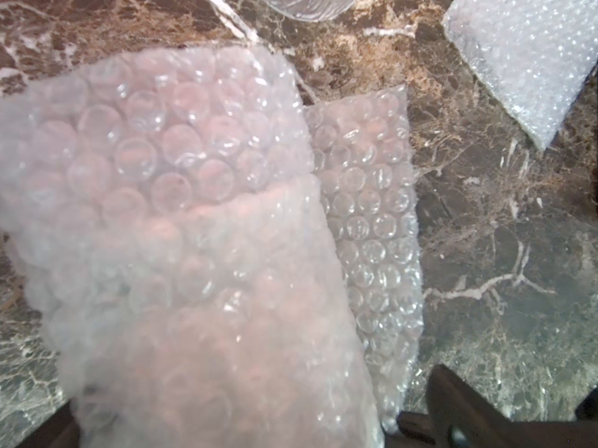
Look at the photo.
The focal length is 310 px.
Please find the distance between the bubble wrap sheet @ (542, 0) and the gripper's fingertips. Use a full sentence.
The straight-line distance between the gripper tips and the bubble wrap sheet @ (542, 0) is 12.7 inches.
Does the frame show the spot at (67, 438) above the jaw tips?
No.
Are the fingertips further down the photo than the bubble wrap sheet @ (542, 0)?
Yes.
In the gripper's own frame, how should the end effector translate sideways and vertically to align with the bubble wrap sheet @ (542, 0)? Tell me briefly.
You'd move 8.2 inches to the right and 4.5 inches up.
